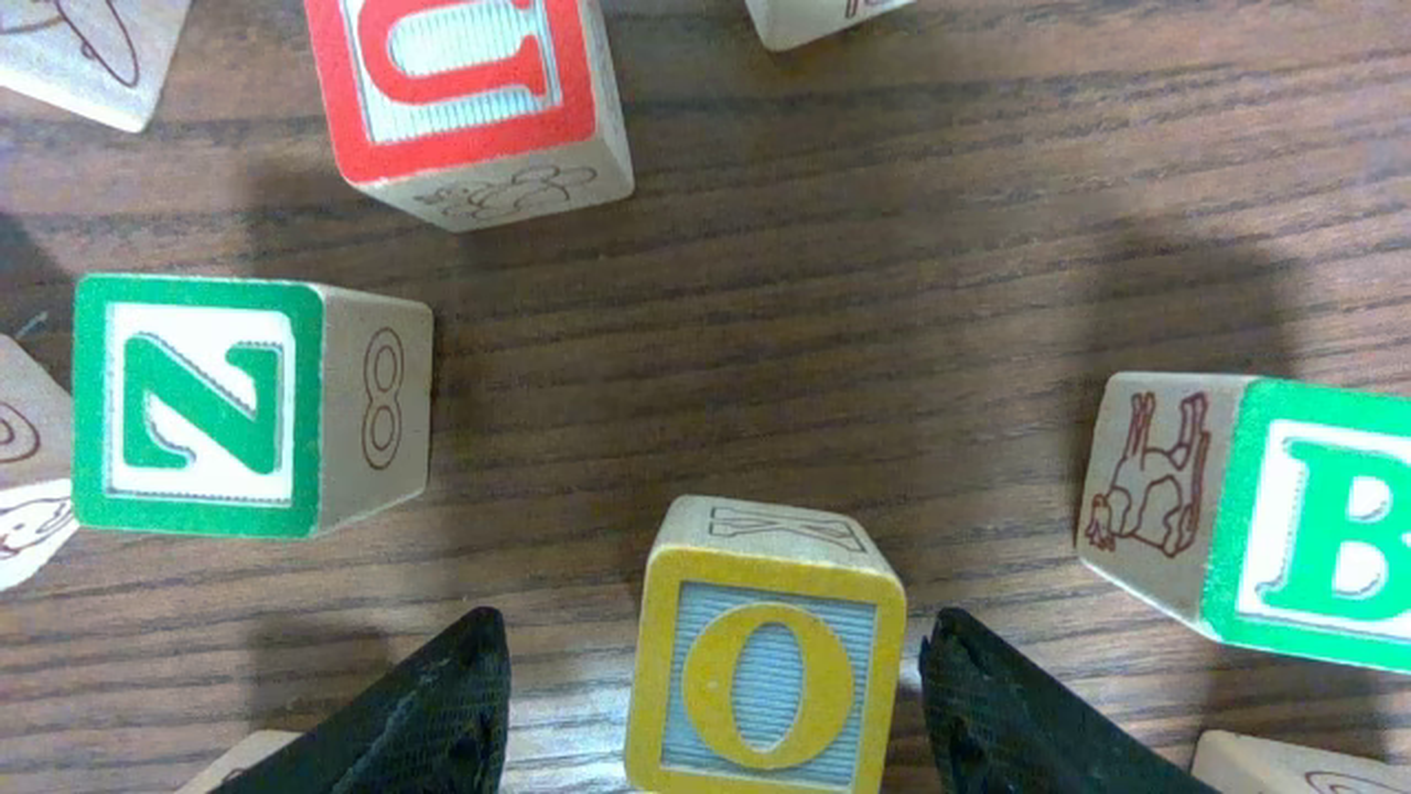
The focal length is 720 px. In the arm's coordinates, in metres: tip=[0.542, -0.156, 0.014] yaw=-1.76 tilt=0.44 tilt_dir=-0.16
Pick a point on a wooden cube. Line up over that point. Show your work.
Wooden cube: pixel (772, 594)
Spot straight below the gripper: (703, 651)
Gap right in the picture ≈ 0.008 m
Gap up in the picture ≈ 0.012 m
Picture right, in the arm's axes = (cos(yaw), sin(yaw)) = (cos(-1.76), sin(-1.76)) = (-0.188, -0.982)
Picture up, in the arm's axes = (-sin(yaw), cos(yaw)) = (0.982, -0.188)
Move = gap right × picture right + gap up × picture up = 0.008 × (-0.188, -0.982) + 0.012 × (0.982, -0.188) = (0.010, -0.010) m
Target = tip + move = (0.542, -0.156) + (0.010, -0.010) = (0.552, -0.166) m
Distance to move = √(0.010² + (-0.010)²) = 0.014 m
Lined up before the move (within 0.02 m)? 0.014 < 0.02, so yes
